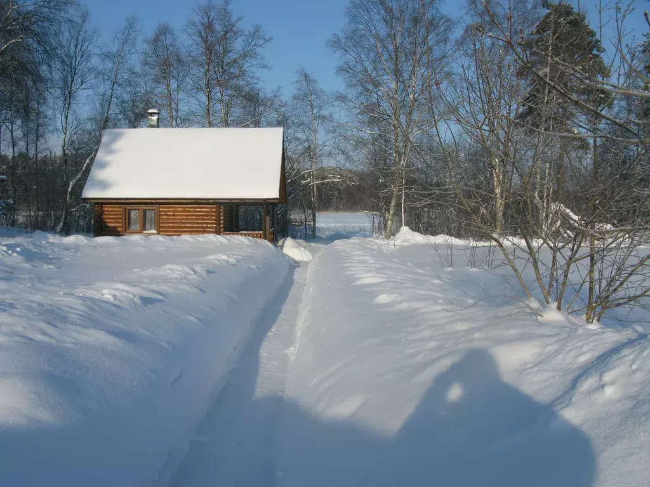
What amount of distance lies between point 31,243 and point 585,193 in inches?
517

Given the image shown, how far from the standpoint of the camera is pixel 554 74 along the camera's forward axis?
441 cm

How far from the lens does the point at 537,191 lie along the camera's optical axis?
5.44 m

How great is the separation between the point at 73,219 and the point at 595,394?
107 ft

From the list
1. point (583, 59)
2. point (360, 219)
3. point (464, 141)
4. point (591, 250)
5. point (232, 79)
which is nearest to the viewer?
point (583, 59)

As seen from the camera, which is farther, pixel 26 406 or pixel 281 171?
pixel 281 171

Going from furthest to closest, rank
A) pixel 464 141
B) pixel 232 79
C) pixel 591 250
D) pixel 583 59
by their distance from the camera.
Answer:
pixel 232 79
pixel 464 141
pixel 591 250
pixel 583 59

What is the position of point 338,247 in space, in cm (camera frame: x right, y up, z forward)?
(50, -15, 1670)

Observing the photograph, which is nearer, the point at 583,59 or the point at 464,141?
the point at 583,59

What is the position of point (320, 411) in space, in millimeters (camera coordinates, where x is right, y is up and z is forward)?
(-40, -1427, 3850)

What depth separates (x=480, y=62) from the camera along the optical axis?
4922 mm

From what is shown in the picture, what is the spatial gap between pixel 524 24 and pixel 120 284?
6331mm

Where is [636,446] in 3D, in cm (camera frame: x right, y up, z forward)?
(154, -101, 225)

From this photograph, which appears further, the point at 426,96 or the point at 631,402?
the point at 426,96

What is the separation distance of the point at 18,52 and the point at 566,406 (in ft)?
74.5

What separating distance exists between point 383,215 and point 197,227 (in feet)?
29.5

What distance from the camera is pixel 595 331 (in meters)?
3.72

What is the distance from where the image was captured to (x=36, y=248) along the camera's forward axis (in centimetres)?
1194

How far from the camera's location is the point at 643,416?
2393 millimetres

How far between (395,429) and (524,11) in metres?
5.40

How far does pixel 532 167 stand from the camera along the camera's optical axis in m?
4.94

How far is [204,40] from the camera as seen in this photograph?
1011 inches

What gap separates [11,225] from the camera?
24922 mm
